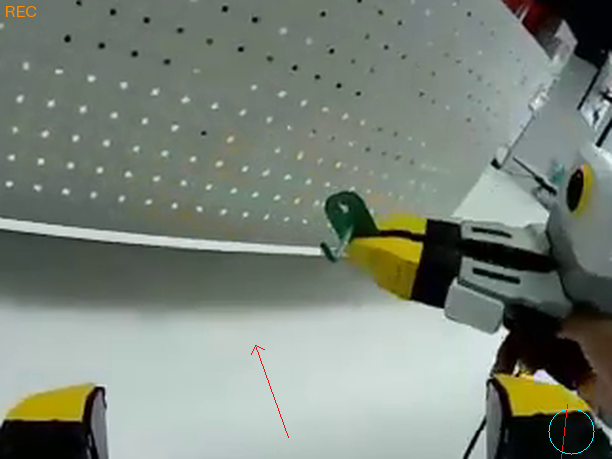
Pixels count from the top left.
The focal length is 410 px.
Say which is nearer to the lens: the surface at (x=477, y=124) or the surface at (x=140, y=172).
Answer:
the surface at (x=140, y=172)
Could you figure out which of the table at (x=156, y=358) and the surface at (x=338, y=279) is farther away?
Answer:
the surface at (x=338, y=279)
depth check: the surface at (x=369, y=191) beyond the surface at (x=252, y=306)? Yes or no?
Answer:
yes
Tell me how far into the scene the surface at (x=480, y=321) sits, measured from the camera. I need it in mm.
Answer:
188mm
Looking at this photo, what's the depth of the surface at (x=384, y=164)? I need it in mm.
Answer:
448mm
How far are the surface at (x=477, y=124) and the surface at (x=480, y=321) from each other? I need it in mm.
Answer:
366mm
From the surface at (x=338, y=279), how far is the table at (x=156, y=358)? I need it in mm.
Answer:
256mm
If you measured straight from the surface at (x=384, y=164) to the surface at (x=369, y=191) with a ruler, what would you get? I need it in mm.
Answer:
38mm
